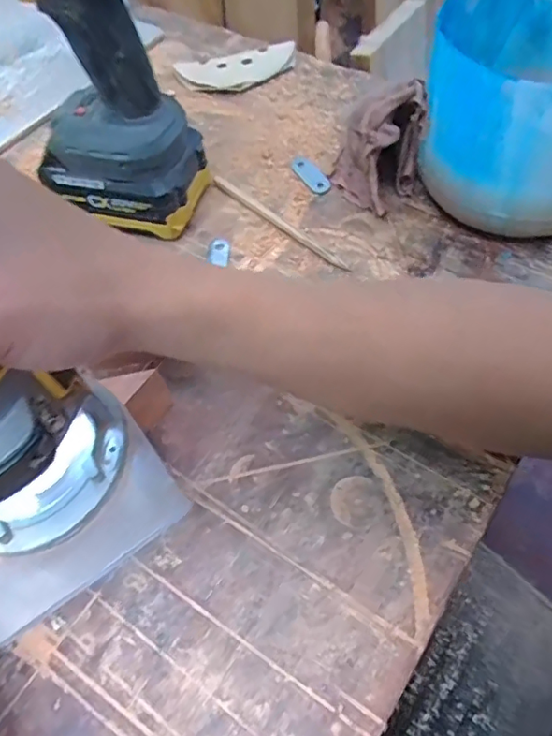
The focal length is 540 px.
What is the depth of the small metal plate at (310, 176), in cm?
43.7
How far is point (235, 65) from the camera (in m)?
0.51
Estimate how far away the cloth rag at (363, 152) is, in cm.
38.8
